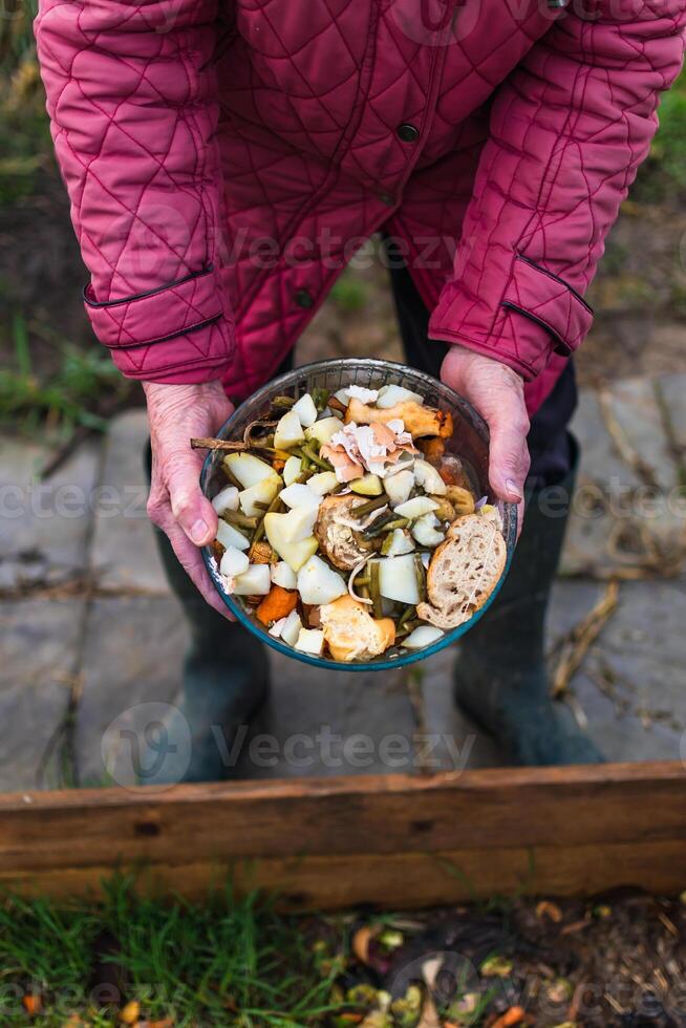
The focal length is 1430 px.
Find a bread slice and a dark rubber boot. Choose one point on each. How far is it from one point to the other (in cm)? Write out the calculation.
Bread slice: pixel (464, 570), depth: about 102.8 cm
Dark rubber boot: pixel (209, 688), depth: about 148.2 cm
Offset across the image: about 26.6 cm
Depth offset = 148.2 - 102.8 = 45.4 cm
Total distance = sqrt(offset across the image^2 + depth offset^2) = sqrt(26.6^2 + 45.4^2) = 52.6 cm
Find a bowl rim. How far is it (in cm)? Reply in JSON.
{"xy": [292, 649], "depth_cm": 102.1}
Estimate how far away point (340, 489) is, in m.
1.048
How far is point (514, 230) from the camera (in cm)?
108.4
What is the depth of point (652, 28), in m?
1.017
